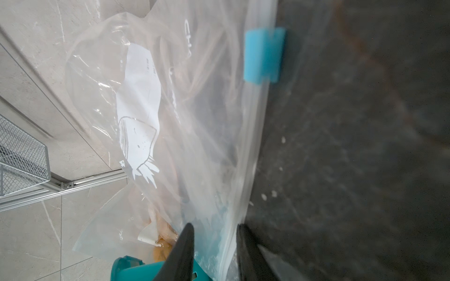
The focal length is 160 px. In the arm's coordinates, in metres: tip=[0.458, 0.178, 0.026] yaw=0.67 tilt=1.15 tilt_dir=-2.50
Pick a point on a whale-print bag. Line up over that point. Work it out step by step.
Whale-print bag: at (146, 109)
Where the gripper would land: (234, 223)
Offset right in the picture ≈ -0.123 m
Offset up in the picture ≈ 0.043 m
Picture right, in the arm's axes = (cos(yaw), sin(yaw)) = (cos(0.67), sin(0.67)) = (0.784, 0.621)
Picture up, in the arm's axes = (-sin(yaw), cos(yaw)) = (-0.621, 0.784)
Move = offset right × picture right + offset up × picture up = -0.123 × (0.784, 0.621) + 0.043 × (-0.621, 0.784) = (-0.123, -0.043) m
Target = tip + move = (0.458, 0.178) + (-0.123, -0.043) = (0.335, 0.135) m
Distance to move = √((-0.123)² + (-0.043)²) = 0.130 m
Already lined up (within 0.02 m)? 0.130 ≥ 0.02, so no
